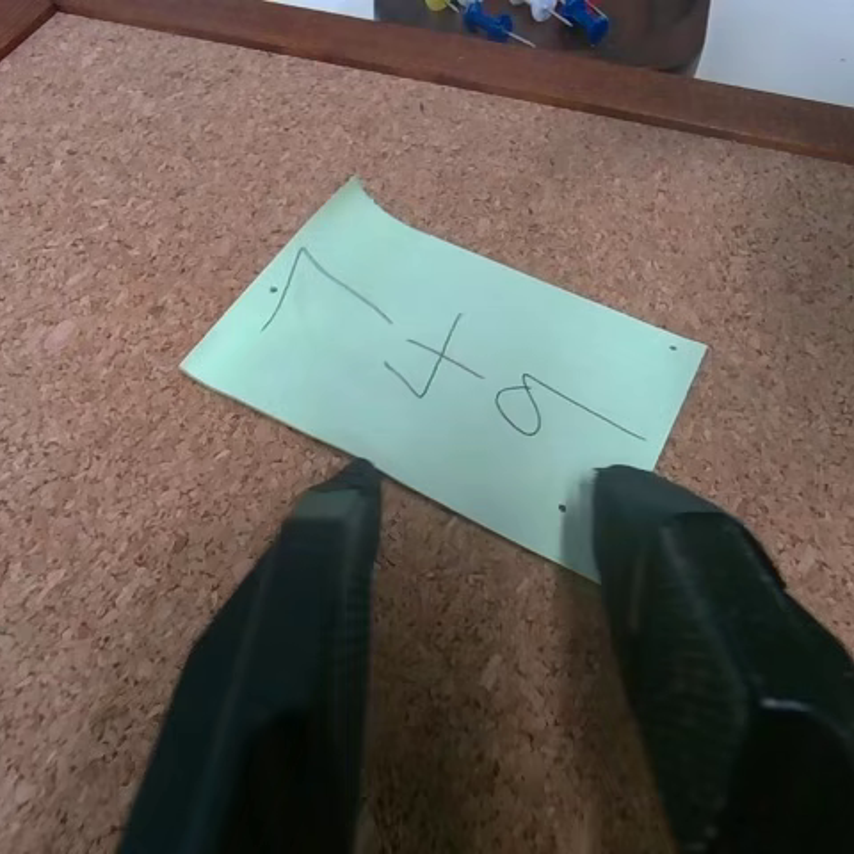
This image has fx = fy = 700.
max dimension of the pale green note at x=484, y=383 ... 7.7 cm
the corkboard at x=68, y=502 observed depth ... 10.5 cm
